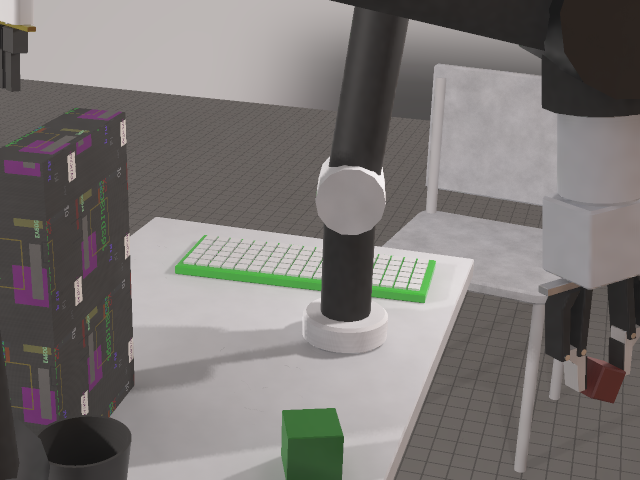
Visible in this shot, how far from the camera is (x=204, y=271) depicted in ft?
4.85

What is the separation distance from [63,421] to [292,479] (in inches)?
9.02

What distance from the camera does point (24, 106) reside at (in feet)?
18.05

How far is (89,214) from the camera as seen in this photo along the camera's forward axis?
3.318 ft

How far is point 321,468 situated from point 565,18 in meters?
0.54

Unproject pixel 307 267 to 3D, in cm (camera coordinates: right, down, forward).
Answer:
(-1.8, 3.9, 148.6)

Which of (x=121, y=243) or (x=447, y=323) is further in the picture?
(x=447, y=323)

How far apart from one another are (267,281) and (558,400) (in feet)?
5.04

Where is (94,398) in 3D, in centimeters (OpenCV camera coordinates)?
(-23.2, 16.3, 107.3)

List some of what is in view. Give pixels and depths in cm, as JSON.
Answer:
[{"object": "keyboard", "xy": [299, 267], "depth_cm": 148.5}, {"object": "cube", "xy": [312, 444], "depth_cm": 100.0}]

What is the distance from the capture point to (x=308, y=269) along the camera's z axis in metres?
1.48

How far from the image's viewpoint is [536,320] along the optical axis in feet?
7.58

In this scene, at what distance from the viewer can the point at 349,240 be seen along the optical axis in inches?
48.94

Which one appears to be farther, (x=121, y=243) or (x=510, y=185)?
(x=510, y=185)

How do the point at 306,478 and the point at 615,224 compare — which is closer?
the point at 615,224

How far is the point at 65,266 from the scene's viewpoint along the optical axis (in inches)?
38.18

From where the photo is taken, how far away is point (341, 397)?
1.18 meters

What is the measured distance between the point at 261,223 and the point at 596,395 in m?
3.23
